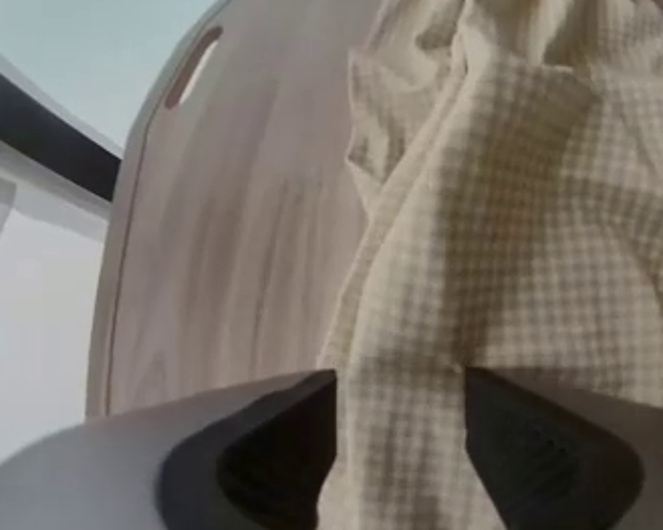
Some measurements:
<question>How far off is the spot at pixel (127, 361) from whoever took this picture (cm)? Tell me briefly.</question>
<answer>20.2 cm or so.</answer>
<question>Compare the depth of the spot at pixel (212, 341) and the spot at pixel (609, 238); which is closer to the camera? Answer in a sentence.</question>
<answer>The spot at pixel (609, 238) sits closer.</answer>
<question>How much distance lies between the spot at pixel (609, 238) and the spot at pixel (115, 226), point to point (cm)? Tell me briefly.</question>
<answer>Approximately 34.4 cm.</answer>
